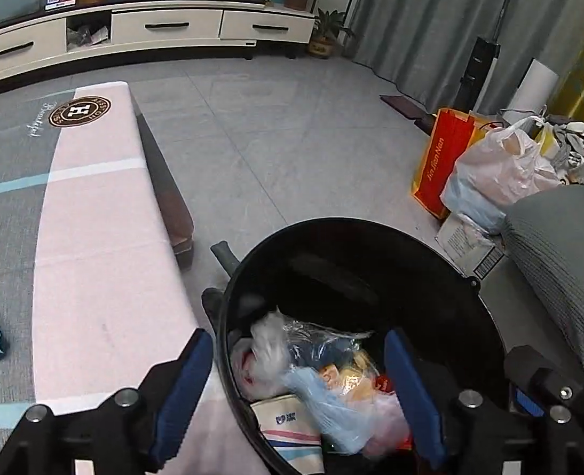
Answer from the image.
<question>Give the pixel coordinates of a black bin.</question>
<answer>[471, 282]</answer>
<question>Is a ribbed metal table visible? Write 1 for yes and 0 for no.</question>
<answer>0</answer>
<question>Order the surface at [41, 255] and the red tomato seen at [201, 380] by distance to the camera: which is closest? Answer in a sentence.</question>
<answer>No red tomato in view, so I can't say.</answer>
